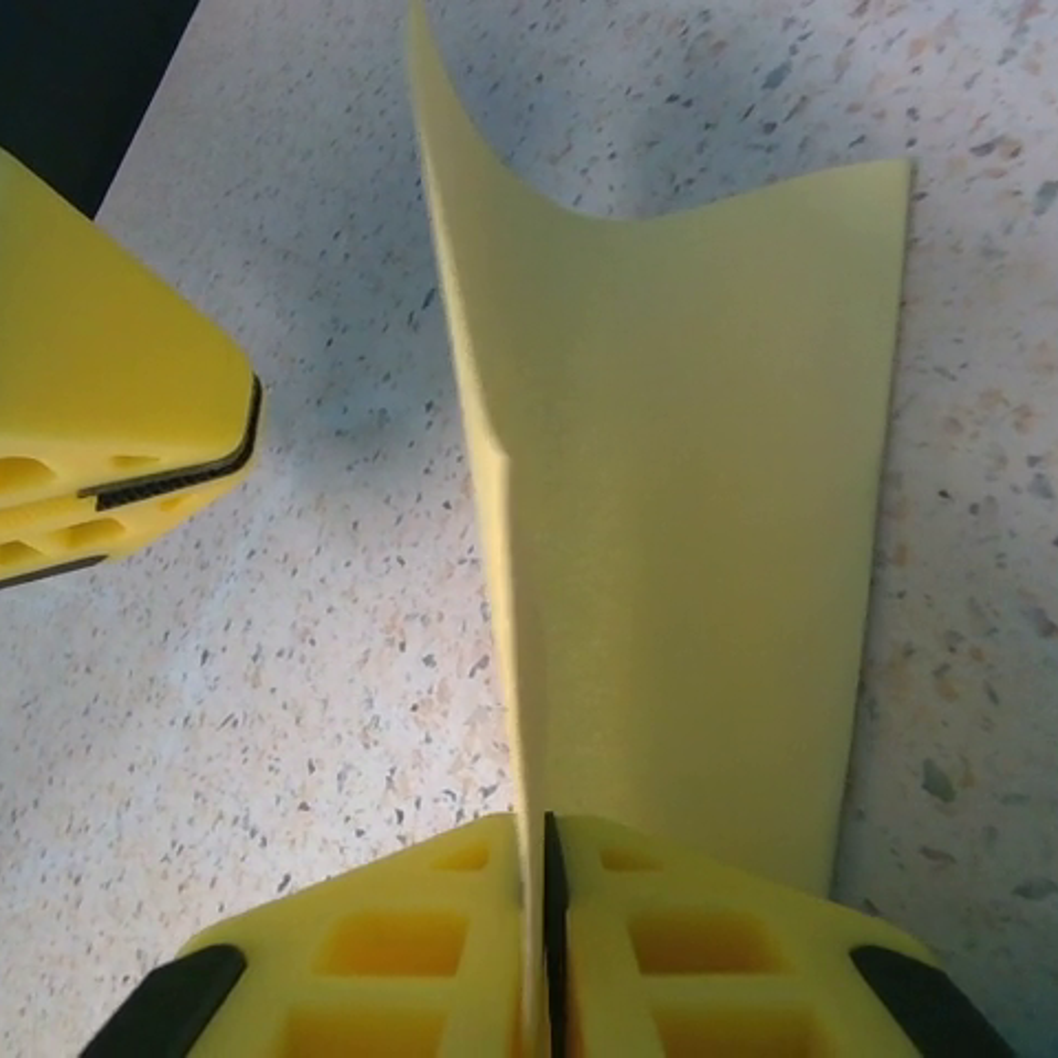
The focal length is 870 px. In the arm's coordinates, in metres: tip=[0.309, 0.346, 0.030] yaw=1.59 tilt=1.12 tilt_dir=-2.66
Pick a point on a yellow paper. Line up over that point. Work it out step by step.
Yellow paper: at (675, 375)
Where the gripper would land: (664, 873)
Offset right in the picture ≈ 0.013 m
Offset up in the picture ≈ 0.067 m
Picture right, in the arm's axes = (cos(yaw), sin(yaw)) = (cos(1.59), sin(1.59)) = (-0.019, 1.000)
Picture up, in the arm's axes = (-sin(yaw), cos(yaw)) = (-1.000, -0.019)
Move = offset right × picture right + offset up × picture up = 0.013 × (-0.019, 1.000) + 0.067 × (-1.000, -0.019) = (-0.067, 0.012) m
Target = tip + move = (0.309, 0.346) + (-0.067, 0.012) = (0.242, 0.358) m
Length of the move = √((-0.067)² + 0.012²) = 0.068 m
Already lined up (within 0.02 m)? 0.068 ≥ 0.02, so no
